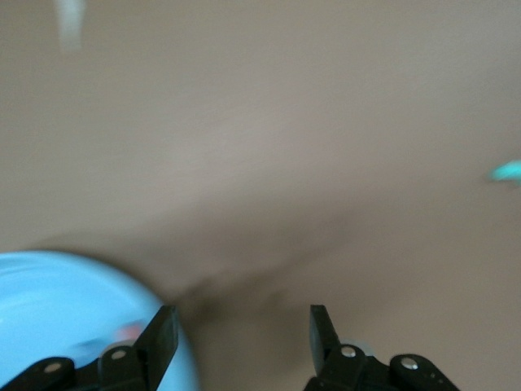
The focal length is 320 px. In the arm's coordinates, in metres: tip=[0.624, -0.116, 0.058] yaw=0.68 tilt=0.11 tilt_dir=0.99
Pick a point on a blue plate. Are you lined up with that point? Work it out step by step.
Blue plate: at (69, 305)
Going straight down, the gripper lands at: (239, 278)
Offset right in the image ≈ -0.116 m
Offset up in the image ≈ -0.009 m
Image right, in the arm's axes = (cos(yaw), sin(yaw)) = (cos(0.68), sin(0.68)) = (0.778, 0.629)
Image up, in the arm's axes = (-sin(yaw), cos(yaw)) = (-0.629, 0.778)
Move = offset right × image right + offset up × image up = -0.116 × (0.778, 0.629) + (-0.009) × (-0.629, 0.778) = (-0.085, -0.080) m
New position = tip + move = (0.624, -0.116) + (-0.085, -0.080) = (0.539, -0.196) m
Length of the move = √((-0.085)² + (-0.080)²) = 0.117 m
Lined up (within 0.02 m)? 0.117 ≥ 0.02, so no
